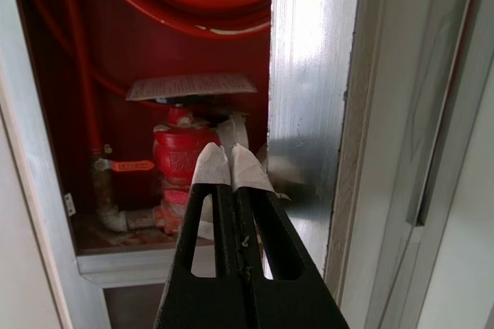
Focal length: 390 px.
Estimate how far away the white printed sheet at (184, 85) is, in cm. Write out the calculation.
Actual span ≈ 19.6 cm
Endpoints: (129, 90), (249, 81)
Span in pixels = √((249 − 129)² + (90 − 81)²) = 120 px
Distance = focal length × actual span / span in pixels = 390 × 19.6 / 120 = 63.7 cm
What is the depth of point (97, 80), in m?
0.672
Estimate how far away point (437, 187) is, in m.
0.626
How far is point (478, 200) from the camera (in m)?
0.598
